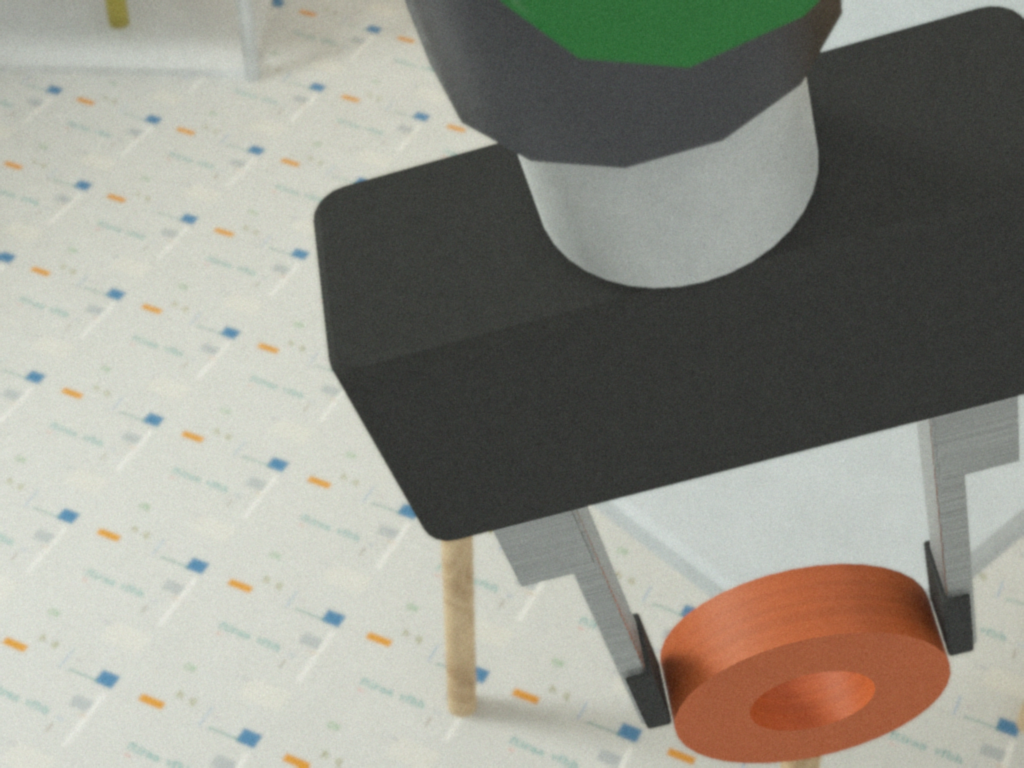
1. From the camera, how far is point (957, 555)?
A. 68.7 centimetres B. 113.7 centimetres C. 41.5 centimetres
C.
2. Looking at this photo, what's the depth of point (378, 534)?
A. 115.6 centimetres B. 190.7 centimetres
B.
3. What is the direct line distance between point (974, 273) and point (380, 549)?
A. 84.5 centimetres B. 161.2 centimetres
B.
4. Depth check: is point (380, 549) in front of point (677, 130) from the camera's point of view?
A. Yes B. No
B.
5. the camera and point (974, 273) more than 20 centimetres apart?
A. Yes B. No
A.
6. Camera-to-point (745, 400) range?
A. 21.8 centimetres B. 9.7 centimetres C. 14.5 centimetres D. 32.6 centimetres
D.
7. Estimate the real-world distance between point (745, 400) and point (378, 534).
A. 109.7 centimetres B. 159.9 centimetres C. 232.9 centimetres
B.
8. I want to know how far point (843, 379) is from the camera.
A. 17.1 centimetres B. 32.5 centimetres
B.
